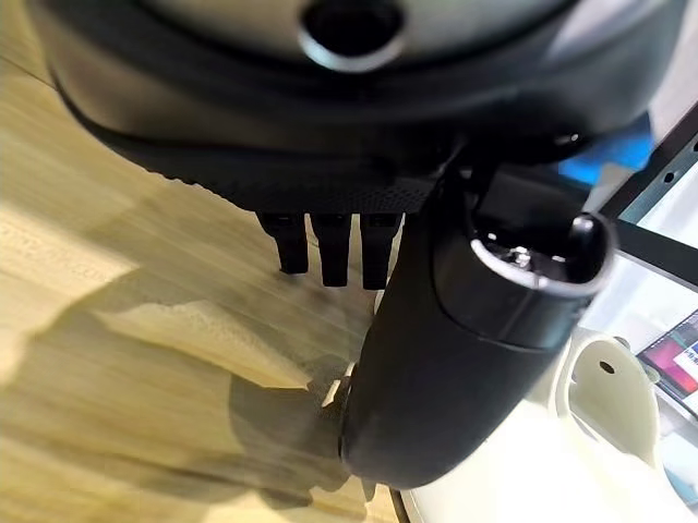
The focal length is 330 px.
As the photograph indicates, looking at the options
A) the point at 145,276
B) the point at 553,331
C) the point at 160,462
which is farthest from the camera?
the point at 145,276

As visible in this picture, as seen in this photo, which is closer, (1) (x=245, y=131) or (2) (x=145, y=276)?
(1) (x=245, y=131)

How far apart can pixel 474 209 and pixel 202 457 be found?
10.6cm

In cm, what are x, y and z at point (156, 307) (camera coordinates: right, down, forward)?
(-7.8, 1.3, 12.4)

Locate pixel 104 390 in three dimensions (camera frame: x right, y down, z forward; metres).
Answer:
(-0.078, 0.035, 0.099)

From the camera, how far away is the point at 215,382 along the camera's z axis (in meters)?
0.12

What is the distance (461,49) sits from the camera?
4.7 cm

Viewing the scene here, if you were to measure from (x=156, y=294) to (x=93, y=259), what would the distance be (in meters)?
0.02

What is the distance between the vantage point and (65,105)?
0.06m

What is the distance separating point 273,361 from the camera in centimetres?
13.8

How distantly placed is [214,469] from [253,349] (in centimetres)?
4.5

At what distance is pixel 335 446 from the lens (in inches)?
5.13

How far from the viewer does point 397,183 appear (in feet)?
0.21

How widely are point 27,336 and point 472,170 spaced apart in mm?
128

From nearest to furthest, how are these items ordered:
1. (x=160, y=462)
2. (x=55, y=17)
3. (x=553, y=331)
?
(x=55, y=17) → (x=553, y=331) → (x=160, y=462)

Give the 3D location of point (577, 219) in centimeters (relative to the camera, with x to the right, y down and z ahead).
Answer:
(4.1, -1.0, 6.3)

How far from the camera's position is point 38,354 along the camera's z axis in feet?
0.31

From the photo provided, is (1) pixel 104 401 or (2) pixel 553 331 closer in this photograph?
(2) pixel 553 331

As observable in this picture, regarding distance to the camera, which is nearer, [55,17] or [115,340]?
[55,17]

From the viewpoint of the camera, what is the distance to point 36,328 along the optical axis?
0.10 m

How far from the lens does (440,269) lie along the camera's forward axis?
62 millimetres

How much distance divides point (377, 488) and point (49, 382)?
0.367ft

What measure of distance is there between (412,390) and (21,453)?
0.10 metres
